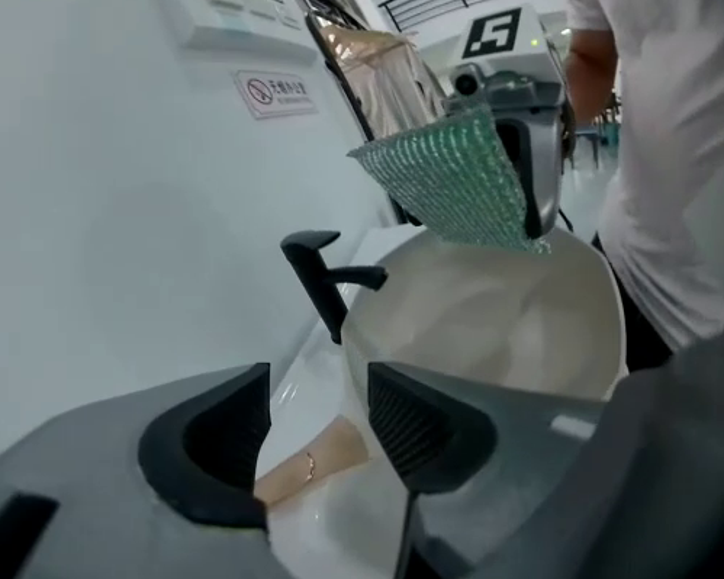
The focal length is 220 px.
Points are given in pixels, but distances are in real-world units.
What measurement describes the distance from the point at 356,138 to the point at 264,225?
475 mm

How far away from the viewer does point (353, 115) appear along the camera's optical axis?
22.70 inches

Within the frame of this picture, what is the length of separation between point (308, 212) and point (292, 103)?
27.3cm

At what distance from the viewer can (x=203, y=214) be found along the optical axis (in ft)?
0.763

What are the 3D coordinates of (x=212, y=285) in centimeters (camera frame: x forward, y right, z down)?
(24.5, -19.3, -0.1)

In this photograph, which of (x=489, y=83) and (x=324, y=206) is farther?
(x=324, y=206)

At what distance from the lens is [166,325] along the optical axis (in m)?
0.189

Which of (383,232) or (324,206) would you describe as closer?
(324,206)

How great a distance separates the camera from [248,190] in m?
0.295

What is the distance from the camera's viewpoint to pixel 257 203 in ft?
1.021

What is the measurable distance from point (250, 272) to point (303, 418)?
0.719 ft

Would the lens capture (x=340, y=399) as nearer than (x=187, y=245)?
No

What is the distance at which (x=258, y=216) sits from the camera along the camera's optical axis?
31.4cm

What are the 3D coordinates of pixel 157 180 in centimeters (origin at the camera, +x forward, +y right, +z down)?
(17.1, -24.2, -12.6)

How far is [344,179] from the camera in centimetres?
53.8

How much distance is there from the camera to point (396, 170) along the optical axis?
4.45 inches

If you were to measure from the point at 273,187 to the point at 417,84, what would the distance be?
90.4cm

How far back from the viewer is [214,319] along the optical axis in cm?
24.5

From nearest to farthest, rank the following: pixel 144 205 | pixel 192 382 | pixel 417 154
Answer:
pixel 192 382, pixel 417 154, pixel 144 205

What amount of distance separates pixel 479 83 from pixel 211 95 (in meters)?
0.376

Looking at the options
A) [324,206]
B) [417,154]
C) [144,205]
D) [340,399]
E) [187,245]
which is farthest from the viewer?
[324,206]

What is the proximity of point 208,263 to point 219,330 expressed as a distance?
0.091 m

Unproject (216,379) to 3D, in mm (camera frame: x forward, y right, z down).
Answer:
(67, -51, 35)
